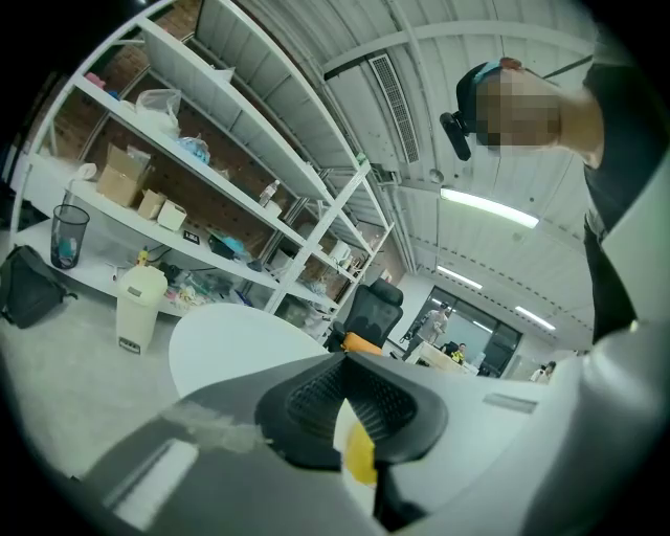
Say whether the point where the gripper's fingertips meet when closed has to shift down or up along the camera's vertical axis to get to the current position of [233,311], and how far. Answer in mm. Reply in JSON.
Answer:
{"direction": "down", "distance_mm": 69}

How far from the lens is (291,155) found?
84.8 centimetres

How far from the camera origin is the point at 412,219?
3.096 metres

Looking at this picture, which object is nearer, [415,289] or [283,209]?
[283,209]

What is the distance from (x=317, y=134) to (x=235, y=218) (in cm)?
106.8

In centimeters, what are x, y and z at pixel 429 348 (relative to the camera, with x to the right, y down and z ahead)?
(146.3, 124.6, 219.3)

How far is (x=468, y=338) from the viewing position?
12.544 ft

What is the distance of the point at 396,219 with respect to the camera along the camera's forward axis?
111.78 inches

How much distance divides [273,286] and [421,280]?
516.0 cm

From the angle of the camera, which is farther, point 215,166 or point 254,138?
point 215,166

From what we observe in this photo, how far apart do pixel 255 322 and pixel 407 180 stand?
2689 mm

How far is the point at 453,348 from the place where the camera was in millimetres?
3198

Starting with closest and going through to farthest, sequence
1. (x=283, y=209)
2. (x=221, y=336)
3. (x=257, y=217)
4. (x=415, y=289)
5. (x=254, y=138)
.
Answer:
(x=221, y=336) < (x=254, y=138) < (x=257, y=217) < (x=283, y=209) < (x=415, y=289)

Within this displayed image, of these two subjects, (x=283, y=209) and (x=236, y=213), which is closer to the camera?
(x=236, y=213)

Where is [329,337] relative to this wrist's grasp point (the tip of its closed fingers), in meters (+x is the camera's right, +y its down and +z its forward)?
(-0.080, 0.458, 1.041)

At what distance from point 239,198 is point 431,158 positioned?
2215 mm

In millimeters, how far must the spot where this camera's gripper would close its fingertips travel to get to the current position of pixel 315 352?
472

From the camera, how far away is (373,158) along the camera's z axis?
1.833m

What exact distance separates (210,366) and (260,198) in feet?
3.168

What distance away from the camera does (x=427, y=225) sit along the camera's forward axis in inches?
116.25

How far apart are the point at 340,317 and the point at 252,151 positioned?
2853mm

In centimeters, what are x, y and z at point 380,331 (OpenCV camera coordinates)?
(38.6, 56.1, 138.3)

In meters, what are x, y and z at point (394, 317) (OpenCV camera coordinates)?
(0.527, 0.448, 1.426)

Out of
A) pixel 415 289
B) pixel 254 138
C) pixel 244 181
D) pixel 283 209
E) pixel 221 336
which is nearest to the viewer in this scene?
pixel 221 336

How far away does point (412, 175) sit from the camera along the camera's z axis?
2073 mm

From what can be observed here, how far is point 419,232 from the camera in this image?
3387mm

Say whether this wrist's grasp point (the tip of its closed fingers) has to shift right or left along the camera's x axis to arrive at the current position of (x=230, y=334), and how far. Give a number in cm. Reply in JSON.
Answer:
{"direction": "left", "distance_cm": 27.1}
